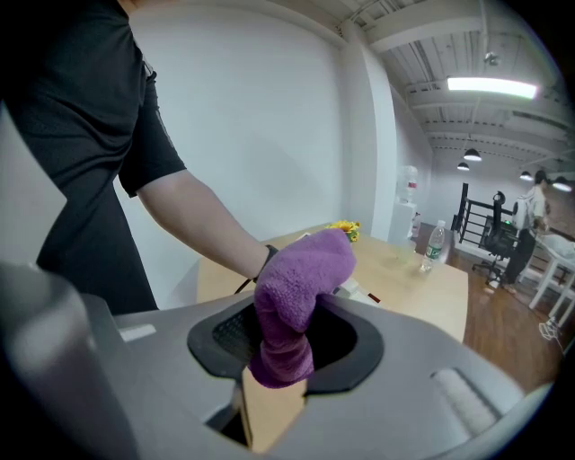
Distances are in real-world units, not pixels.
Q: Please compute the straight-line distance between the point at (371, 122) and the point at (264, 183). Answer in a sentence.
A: The point at (264, 183) lies at a distance from the point at (371, 122) of about 102.6 centimetres.
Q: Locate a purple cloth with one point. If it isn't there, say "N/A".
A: (301, 274)
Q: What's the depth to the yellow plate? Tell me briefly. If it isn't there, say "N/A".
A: N/A
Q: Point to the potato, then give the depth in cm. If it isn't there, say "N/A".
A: N/A
